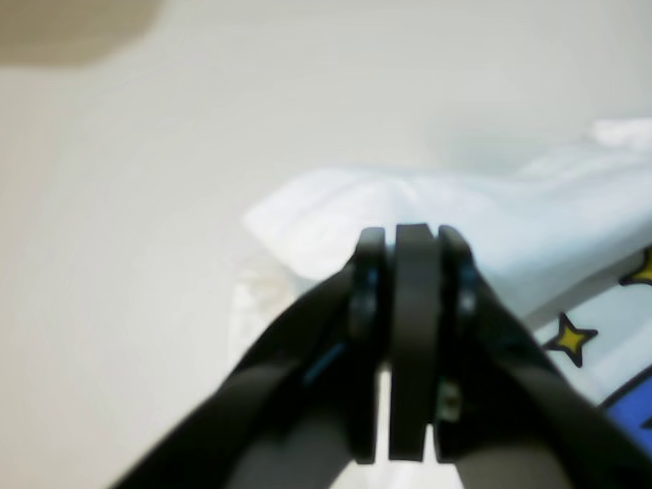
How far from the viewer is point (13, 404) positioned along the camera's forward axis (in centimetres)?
25.3

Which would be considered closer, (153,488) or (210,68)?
(153,488)

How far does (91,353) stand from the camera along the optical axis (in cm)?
25.2

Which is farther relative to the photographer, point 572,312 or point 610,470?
point 572,312

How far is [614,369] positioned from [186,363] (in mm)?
174

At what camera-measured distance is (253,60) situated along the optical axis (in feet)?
0.923

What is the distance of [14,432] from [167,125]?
151mm

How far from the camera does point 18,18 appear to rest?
31.7cm

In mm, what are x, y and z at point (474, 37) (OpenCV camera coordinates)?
(70, -96, 257)

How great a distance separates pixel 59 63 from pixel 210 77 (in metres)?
0.080

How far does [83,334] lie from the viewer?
25.5 centimetres

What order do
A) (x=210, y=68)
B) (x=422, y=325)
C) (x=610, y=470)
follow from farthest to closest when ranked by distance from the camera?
1. (x=210, y=68)
2. (x=422, y=325)
3. (x=610, y=470)

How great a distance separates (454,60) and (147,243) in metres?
0.163

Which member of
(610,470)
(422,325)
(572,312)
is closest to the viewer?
(610,470)

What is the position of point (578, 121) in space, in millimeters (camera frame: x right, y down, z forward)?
(111, -54, 231)

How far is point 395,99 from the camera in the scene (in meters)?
0.256

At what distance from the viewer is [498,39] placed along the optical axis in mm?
253

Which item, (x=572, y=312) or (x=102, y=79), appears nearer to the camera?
(x=572, y=312)

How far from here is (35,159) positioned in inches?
11.43

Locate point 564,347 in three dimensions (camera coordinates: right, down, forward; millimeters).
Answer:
(93, 40, 201)

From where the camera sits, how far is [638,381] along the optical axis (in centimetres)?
19.0

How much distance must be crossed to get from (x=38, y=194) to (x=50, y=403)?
98 mm

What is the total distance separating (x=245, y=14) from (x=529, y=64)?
14.1 cm
